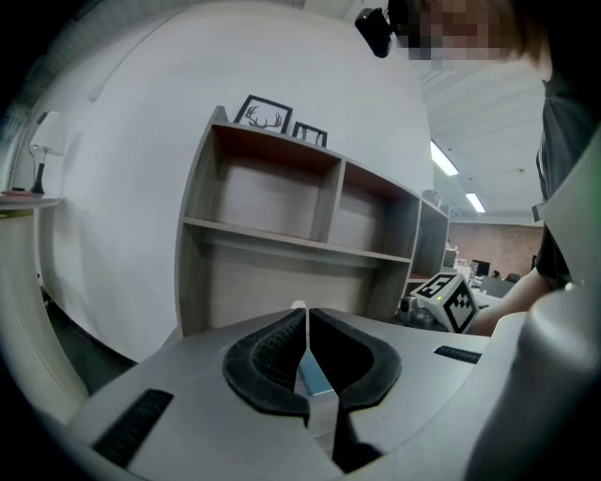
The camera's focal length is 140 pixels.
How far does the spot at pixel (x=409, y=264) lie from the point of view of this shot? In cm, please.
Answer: Approximately 39.0 centimetres.
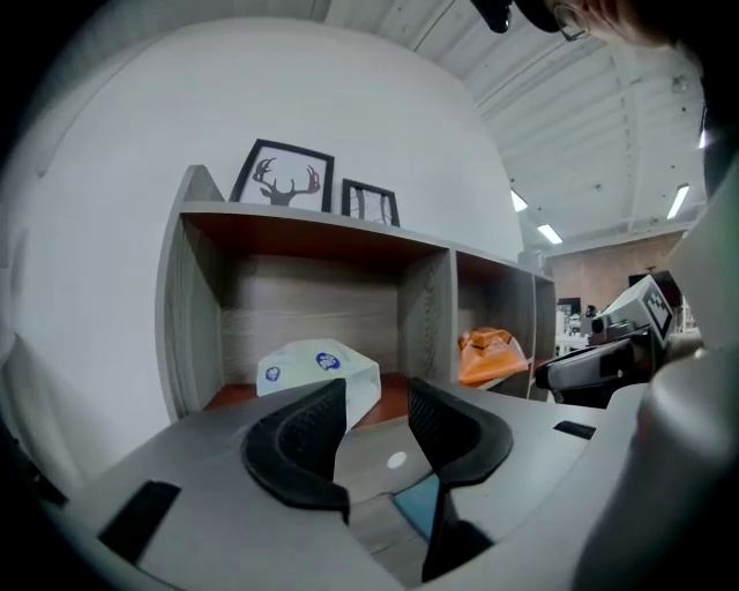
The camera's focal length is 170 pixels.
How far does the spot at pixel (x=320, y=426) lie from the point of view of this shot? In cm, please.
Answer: Approximately 7.7 centimetres.
